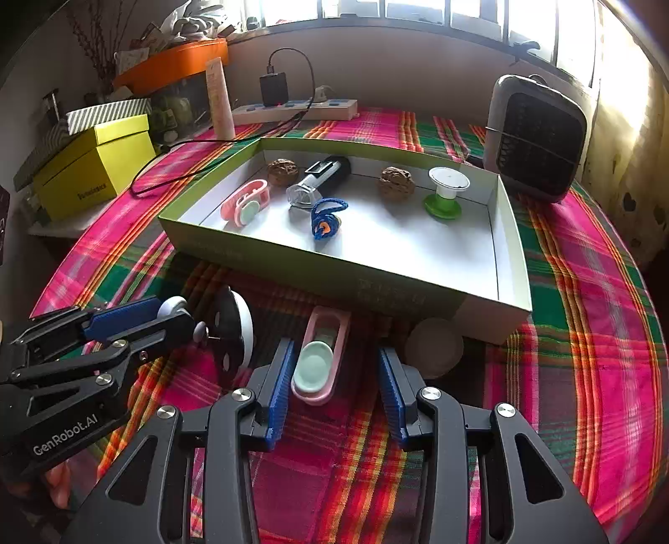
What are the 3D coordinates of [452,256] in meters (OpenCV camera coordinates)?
(0.083, -0.017, 0.163)

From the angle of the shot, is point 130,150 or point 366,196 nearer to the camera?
point 366,196

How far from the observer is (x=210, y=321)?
0.142 metres

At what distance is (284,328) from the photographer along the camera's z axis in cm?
13.8

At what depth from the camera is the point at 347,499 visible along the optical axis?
81 millimetres

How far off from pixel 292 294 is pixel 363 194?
114mm

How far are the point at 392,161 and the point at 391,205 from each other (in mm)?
46

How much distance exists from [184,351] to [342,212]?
15.0 cm

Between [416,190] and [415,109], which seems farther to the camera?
[415,109]

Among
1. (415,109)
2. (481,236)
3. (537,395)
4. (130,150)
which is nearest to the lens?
(537,395)

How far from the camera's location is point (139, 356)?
88 millimetres

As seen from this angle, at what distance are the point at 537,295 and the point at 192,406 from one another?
0.227 meters

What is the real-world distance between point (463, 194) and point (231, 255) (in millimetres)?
200

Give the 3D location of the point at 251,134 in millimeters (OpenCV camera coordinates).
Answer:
(-132, -239, 358)

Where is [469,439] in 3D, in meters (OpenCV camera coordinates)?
(0.045, 0.052, 0.063)

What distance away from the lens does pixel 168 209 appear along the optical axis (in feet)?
0.520

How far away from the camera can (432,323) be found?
0.117 meters

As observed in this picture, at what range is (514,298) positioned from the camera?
116 mm

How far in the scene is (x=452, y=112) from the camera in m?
0.429

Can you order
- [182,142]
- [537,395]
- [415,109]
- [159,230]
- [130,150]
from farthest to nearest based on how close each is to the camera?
[415,109] → [182,142] → [130,150] → [159,230] → [537,395]

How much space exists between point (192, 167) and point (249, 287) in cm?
25.1

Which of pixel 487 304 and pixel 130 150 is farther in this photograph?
pixel 130 150

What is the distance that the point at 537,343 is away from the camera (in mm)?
118
